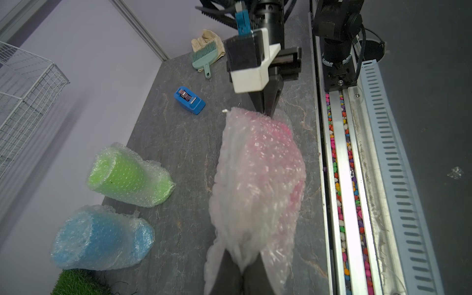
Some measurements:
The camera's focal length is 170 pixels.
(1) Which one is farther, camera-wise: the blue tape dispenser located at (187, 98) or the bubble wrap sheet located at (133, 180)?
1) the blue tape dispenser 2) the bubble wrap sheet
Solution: 1
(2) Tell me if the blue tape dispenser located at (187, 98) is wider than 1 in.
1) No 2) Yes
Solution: 2
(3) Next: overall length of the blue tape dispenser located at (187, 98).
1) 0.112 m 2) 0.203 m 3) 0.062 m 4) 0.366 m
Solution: 1
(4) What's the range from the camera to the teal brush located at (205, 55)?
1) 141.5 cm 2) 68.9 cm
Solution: 2
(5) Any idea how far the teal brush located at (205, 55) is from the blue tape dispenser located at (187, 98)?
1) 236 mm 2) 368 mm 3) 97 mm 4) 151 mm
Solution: 1
